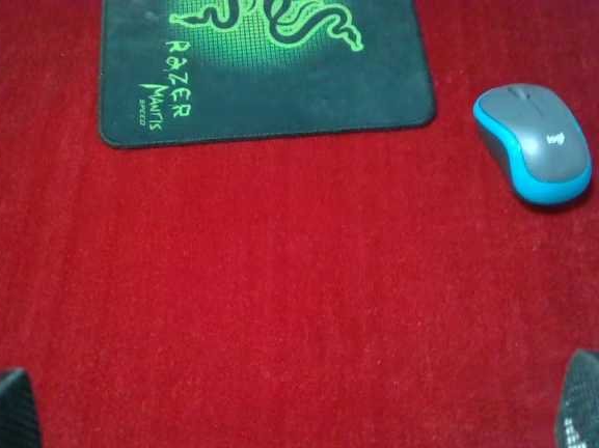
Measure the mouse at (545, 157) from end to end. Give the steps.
Actual size ≈ 9.2 cm
Edges: (504, 86), (569, 200)
Size in pixels = √((569 - 504)² + (200 - 86)²) = 131 px
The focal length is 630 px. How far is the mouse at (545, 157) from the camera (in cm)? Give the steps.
Distance = focal length · actual size / size in pixels = 630 · 9.2 / 131 = 44.2 cm
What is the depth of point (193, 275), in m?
0.41
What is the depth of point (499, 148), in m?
0.42
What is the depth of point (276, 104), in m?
0.46
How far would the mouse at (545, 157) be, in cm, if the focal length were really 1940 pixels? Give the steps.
Distance = focal length · actual size / size in pixels = 1940 · 9.2 / 131 = 136.2 cm
